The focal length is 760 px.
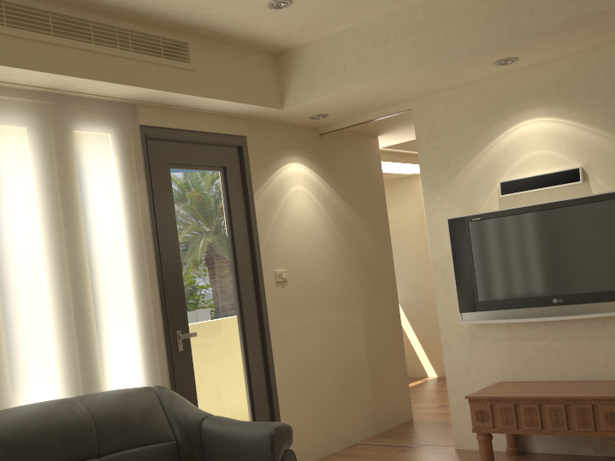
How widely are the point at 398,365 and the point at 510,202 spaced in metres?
2.14

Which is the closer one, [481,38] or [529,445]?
[481,38]

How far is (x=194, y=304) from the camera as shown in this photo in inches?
198

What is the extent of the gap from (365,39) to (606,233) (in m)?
1.96

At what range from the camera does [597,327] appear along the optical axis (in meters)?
4.92

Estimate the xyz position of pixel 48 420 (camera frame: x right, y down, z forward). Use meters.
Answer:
(-1.24, 0.91, 3.57)

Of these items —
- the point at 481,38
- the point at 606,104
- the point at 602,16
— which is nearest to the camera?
the point at 602,16

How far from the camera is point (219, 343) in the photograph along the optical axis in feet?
16.9

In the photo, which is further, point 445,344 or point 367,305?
point 367,305

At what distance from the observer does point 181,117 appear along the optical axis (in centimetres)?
506

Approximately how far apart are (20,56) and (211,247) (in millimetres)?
1869

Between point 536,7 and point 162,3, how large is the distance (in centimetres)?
210

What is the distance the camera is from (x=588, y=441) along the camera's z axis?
4.97m

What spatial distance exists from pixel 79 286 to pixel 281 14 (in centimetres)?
204

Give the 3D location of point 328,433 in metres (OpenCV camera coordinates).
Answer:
(0.16, 1.58, 5.85)

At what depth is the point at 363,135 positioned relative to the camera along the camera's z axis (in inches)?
269

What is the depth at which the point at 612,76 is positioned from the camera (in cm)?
485

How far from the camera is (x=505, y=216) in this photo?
5174 millimetres

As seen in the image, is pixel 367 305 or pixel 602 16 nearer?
pixel 602 16

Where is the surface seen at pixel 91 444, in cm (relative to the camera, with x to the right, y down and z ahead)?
(-106, 105, 367)

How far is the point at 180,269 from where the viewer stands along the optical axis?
16.1ft

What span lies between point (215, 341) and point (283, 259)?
922mm

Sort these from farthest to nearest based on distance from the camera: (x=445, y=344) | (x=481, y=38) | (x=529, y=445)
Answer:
(x=445, y=344)
(x=529, y=445)
(x=481, y=38)
